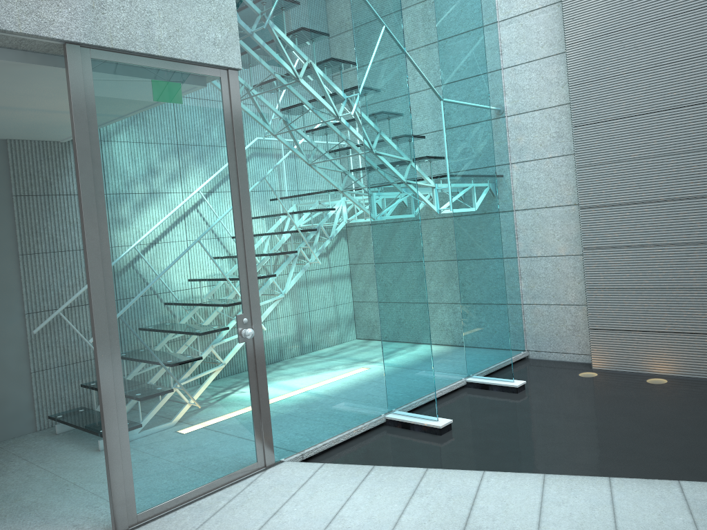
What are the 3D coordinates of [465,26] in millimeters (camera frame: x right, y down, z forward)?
(797, -1545, 4349)

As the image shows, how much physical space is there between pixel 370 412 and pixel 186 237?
1643 mm

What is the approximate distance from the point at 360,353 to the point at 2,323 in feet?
7.89

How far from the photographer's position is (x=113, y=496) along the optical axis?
2.54m

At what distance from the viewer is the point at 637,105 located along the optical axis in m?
4.35

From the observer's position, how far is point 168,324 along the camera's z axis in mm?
2777

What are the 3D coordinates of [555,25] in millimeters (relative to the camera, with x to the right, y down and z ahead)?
(1611, -1739, 4881)

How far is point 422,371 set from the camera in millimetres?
3666

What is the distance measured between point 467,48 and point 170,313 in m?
2.84

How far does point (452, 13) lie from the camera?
441cm

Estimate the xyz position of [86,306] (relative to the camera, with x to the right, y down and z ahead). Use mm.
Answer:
(-1951, 455, 4474)

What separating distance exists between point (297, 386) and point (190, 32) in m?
1.89

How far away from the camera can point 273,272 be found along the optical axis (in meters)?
3.24

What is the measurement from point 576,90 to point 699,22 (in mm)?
893

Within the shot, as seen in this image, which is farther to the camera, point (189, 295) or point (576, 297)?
point (576, 297)

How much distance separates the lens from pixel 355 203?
3.75m

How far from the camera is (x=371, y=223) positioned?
12.6 ft

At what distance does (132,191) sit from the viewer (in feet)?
8.81

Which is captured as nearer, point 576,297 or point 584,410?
point 584,410

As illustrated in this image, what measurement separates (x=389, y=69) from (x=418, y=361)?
1.76m

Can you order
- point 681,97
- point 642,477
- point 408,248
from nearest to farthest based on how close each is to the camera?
point 642,477
point 408,248
point 681,97

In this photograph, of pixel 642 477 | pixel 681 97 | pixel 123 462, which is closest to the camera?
pixel 123 462

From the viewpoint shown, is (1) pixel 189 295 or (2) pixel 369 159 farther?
(2) pixel 369 159
